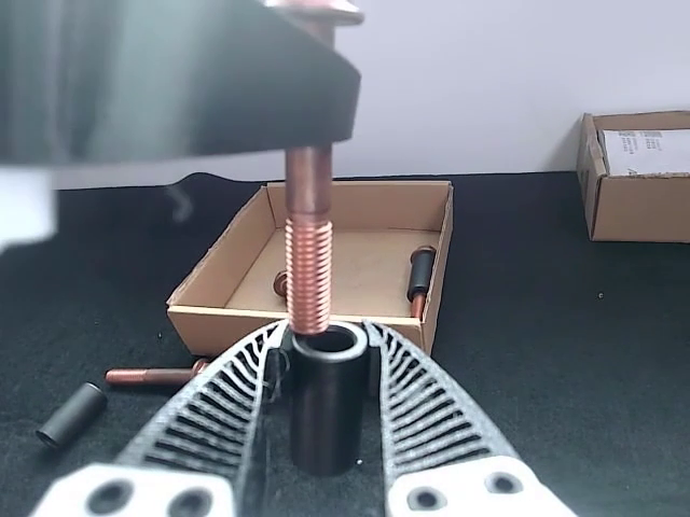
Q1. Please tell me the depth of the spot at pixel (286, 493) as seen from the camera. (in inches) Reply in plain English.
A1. Measured from the camera, the spot at pixel (286, 493) is 9.2 inches away.

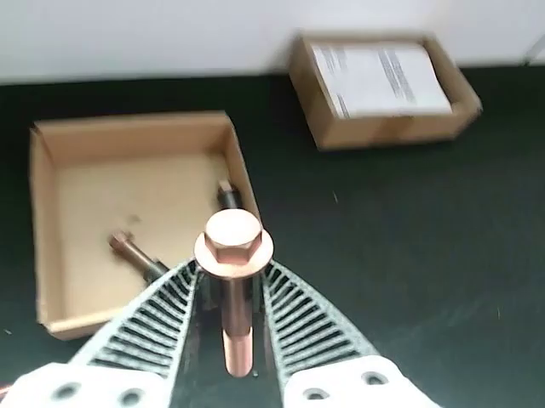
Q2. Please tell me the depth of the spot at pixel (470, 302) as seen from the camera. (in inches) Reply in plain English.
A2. Measured from the camera, the spot at pixel (470, 302) is 14.2 inches away.

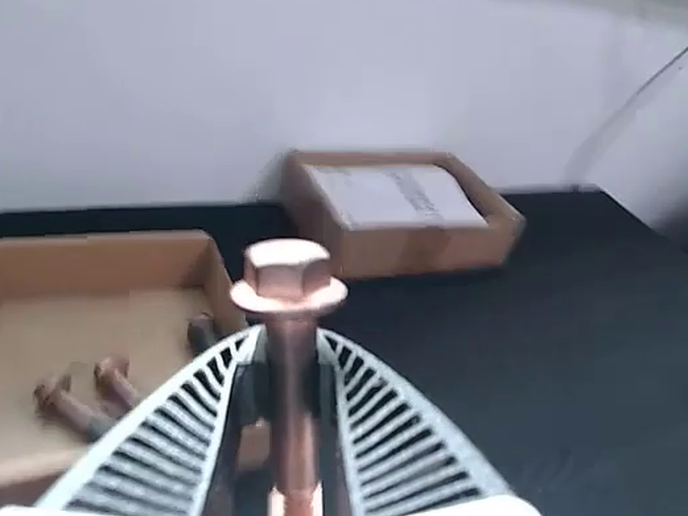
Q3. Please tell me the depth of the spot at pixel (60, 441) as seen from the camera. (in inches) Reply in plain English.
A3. Measured from the camera, the spot at pixel (60, 441) is 12.1 inches away.

